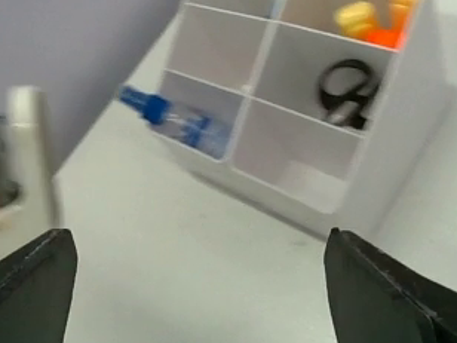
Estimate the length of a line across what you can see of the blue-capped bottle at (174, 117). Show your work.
Real size ≈ 2.9 cm
Edges: (166, 136), (181, 104)
Apparent size = √((181 - 166)² + (136 - 104)²) = 35 px
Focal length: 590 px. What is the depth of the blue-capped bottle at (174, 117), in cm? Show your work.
Distance from the camera = focal length × real size / apparent size = 590 × 2.9 / 35 = 48.9 cm
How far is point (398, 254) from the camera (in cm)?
40.2
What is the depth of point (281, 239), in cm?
45.2
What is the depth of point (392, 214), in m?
0.418
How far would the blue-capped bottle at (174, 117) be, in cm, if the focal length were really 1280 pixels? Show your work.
Distance from the camera = focal length × real size / apparent size = 1280 × 2.9 / 35 = 106.1 cm
